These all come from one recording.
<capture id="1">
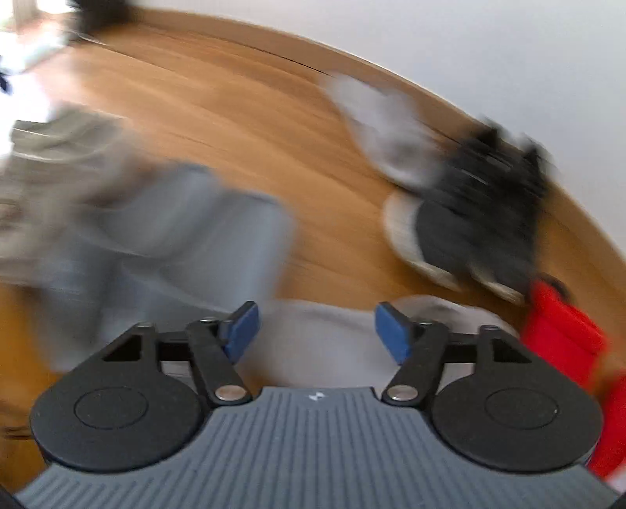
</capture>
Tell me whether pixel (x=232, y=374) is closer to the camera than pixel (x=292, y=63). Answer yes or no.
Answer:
Yes.
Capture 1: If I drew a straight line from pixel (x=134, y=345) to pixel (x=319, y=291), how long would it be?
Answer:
Approx. 5.4 inches.
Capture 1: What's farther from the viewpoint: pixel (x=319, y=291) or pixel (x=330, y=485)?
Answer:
Pixel (x=319, y=291).
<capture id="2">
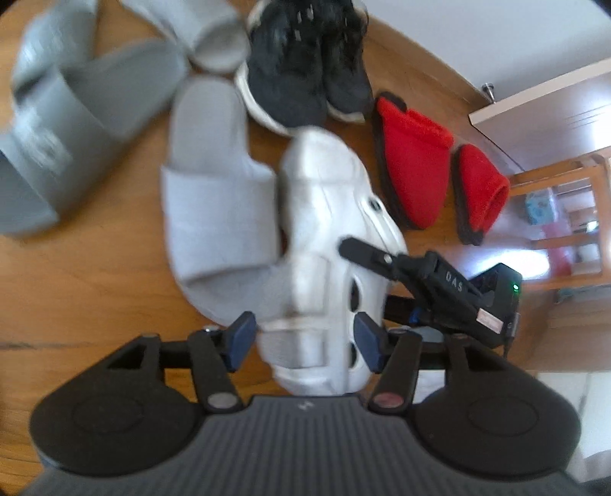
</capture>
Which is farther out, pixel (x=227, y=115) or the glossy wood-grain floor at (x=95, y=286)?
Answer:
Pixel (x=227, y=115).
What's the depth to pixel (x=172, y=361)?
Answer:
Approx. 3.4 inches.
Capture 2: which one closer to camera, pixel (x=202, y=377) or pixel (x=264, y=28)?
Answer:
Pixel (x=202, y=377).
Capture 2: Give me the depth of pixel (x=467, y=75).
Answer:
Approx. 23.5 inches.
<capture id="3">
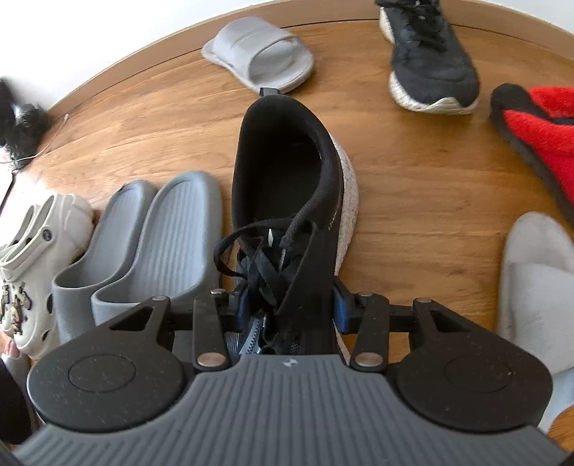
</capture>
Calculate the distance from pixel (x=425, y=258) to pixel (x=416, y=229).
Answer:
Approx. 1.0 inches.
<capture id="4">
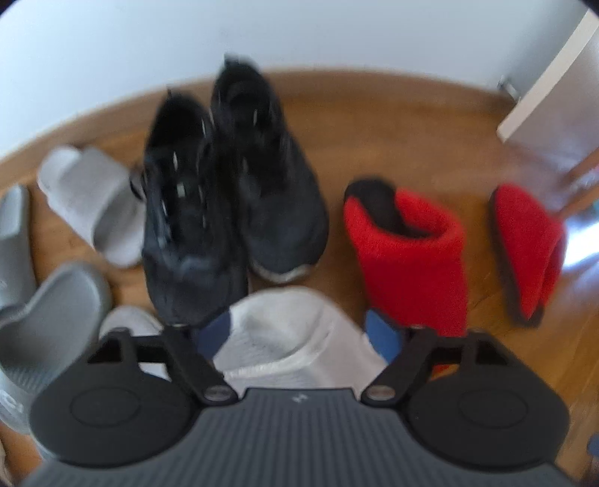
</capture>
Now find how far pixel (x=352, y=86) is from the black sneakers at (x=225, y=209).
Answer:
Approx. 12.8 inches.
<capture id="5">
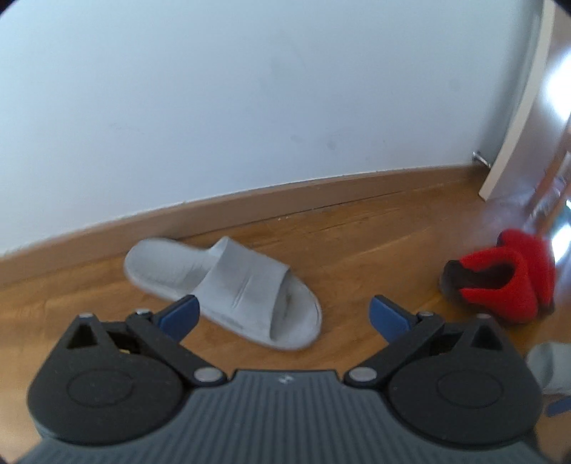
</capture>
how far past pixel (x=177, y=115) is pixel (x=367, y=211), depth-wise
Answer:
Approx. 6.3 inches.
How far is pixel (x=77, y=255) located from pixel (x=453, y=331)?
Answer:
Approx. 16.9 inches.
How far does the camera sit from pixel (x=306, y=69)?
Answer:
Approx. 13.2 inches.
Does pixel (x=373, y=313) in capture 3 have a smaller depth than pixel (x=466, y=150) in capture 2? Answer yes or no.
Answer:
Yes.
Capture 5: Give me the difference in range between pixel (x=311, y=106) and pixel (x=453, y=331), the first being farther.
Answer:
Approx. 11.8 inches.
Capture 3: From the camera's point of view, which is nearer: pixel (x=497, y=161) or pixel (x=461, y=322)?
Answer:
Pixel (x=461, y=322).
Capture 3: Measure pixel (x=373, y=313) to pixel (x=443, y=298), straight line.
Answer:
Approx. 4.8 inches.
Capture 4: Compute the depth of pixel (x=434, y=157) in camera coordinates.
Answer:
Approx. 15.3 inches.
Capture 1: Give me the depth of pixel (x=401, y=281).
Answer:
Approx. 8.5 inches.
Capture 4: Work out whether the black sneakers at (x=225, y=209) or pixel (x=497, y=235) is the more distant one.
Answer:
Pixel (x=497, y=235).
